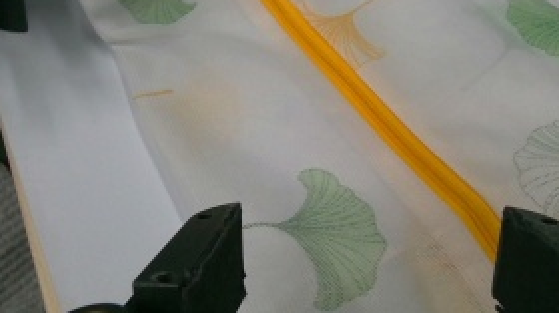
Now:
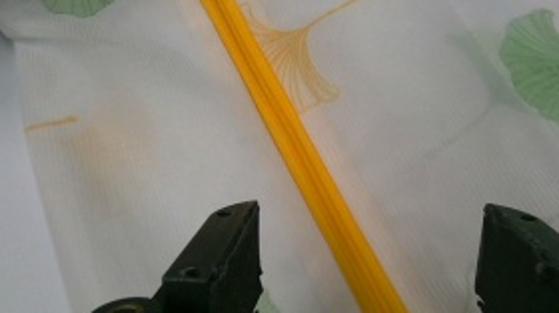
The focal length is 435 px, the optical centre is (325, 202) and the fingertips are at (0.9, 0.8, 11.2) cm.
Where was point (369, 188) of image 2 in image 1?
[421, 112]
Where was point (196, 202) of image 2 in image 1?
[280, 140]
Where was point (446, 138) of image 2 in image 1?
[474, 74]
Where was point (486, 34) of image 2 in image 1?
[492, 7]
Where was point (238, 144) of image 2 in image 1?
[309, 97]
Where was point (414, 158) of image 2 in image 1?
[452, 89]
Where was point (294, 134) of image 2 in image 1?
[354, 84]
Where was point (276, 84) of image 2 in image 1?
[333, 52]
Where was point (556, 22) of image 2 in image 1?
out of view
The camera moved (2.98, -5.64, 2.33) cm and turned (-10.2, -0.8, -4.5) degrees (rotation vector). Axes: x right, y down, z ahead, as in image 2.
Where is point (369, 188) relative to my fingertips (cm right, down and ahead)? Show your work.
Same point in image 1: (421, 112)
Lens distortion: small
With the camera's turn undone = (421, 112) rotated by (10.2, 0.8, 4.5) degrees = (443, 36)
Shift in y = 36 − 188 = -152 px
Pixels from centre = 36 − 202 = -166 px
Depth = (focal length × move down − pixels from centre × move ahead) ÷ shift = (435 × (-5.64) − (-166) × 2.33) ÷ (-152) = (-2453.4 − (-386.78)) ÷ (-152) = -2066.62 ÷ (-152) = 13.6 cm
Right of the camera = (x − centre x) × depth ÷ focal length = (369 − 325) × 13.6 ÷ 435 = 1.4 cm
Down from the camera = (y − centre y) × depth ÷ focal length = (188 − 202) × 13.6 ÷ 435 = -0.4 cm
Offset = (right, down, depth) − fingertips = (1.4, -0.4, 13.6) − (0.9, 0.8, 11.2) = (0.5, -1.2, 2.4) cm
Between the fingers? no
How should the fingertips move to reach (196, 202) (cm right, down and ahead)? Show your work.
Same point in image 1: (280, 140)
Lens distortion: small
With the camera's turn undone = (280, 140) rotated by (10.2, 0.8, 4.5) degrees = (293, 55)
Shift in y = 55 − 202 = -147 px
Pixels from centre = 55 − 202 = -147 px
Depth = (focal length × move down − pixels from centre × move ahead) ÷ shift = (435 × (-5.64) − (-147) × 2.33) ÷ (-147) = (-2453.4 − (-342.51)) ÷ (-147) = -2110.89 ÷ (-147) = 14.4 cm
Right of the camera = (x − centre x) × depth ÷ focal length = (196 − 325) × 14.4 ÷ 435 = -4.3 cm
Down from the camera = (y − centre y) × depth ÷ focal length = (202 − 202) × 14.4 ÷ 435 = 0.0 cm
Offset = (right, down, depth) − fingertips = (-4.3, 0.0, 14.4) − (0.9, 0.8, 11.2) = (-5.2, -0.8, 3.2) cm
Between the fingers? no
